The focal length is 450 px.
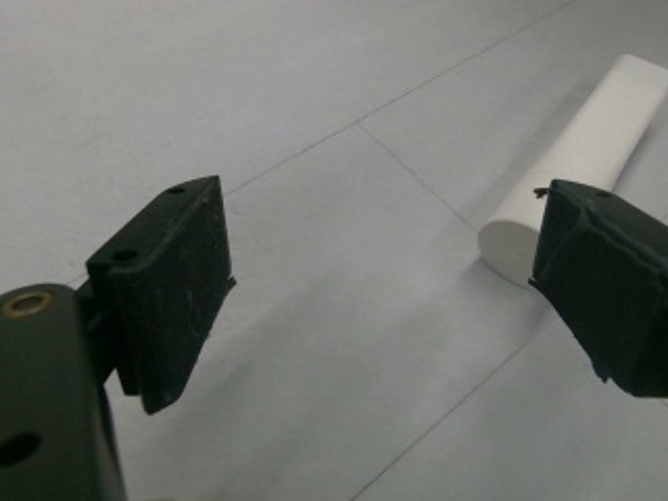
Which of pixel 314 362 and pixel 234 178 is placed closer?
pixel 314 362

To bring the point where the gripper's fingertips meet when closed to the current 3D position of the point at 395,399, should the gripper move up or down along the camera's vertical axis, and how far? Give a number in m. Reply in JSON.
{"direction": "down", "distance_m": 0.042}

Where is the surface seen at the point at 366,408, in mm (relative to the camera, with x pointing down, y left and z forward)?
(39, -8, 113)

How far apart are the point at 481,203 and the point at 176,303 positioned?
100mm

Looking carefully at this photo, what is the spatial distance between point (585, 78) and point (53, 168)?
0.197 metres

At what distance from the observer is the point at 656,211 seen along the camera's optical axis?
13.8 centimetres

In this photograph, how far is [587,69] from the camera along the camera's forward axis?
173 mm

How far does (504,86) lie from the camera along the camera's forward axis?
17.0 centimetres

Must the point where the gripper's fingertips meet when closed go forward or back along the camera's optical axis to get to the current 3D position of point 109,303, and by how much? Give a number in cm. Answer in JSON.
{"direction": "back", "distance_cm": 3.4}

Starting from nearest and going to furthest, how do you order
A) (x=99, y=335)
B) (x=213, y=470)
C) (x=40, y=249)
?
(x=99, y=335), (x=213, y=470), (x=40, y=249)

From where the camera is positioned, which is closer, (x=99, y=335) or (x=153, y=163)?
(x=99, y=335)

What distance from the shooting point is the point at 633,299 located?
0.070 metres

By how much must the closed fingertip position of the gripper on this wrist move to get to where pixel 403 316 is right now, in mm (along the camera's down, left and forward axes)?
(23, -10, 17)

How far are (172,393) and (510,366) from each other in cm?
8.3

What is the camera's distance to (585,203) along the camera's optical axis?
0.269 ft

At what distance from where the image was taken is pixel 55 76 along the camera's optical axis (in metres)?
0.182

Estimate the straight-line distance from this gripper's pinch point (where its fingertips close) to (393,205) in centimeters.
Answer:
3.9

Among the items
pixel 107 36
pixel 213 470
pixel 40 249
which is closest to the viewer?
pixel 213 470

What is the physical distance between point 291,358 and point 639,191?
0.123m

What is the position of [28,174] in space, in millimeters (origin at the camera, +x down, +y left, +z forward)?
(-26, 103, 156)

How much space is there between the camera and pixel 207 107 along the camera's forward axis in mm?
170

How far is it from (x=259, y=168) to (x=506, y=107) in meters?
0.093

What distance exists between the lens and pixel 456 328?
0.401 ft

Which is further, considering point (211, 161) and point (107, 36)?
point (107, 36)

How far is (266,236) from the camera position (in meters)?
0.140

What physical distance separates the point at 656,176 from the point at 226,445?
0.155m

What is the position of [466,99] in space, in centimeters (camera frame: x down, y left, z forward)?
(-5.7, -5.0, 16.7)
